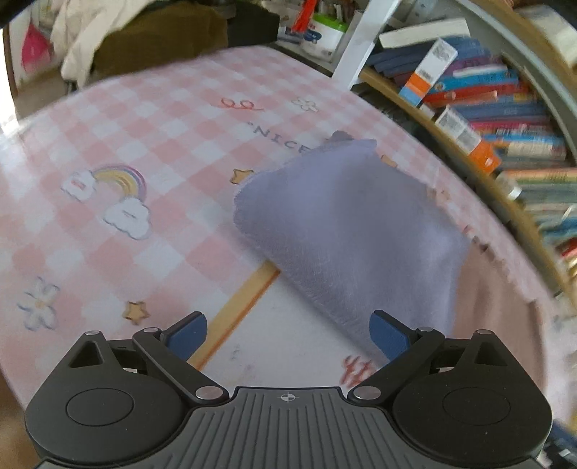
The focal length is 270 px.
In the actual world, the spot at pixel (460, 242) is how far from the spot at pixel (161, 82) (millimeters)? 409
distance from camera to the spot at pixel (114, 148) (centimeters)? 19.8
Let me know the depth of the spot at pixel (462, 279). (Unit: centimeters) 24.3
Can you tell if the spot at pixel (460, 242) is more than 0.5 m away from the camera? No.
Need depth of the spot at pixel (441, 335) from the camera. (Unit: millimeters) 87
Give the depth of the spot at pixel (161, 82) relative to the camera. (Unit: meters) 0.268
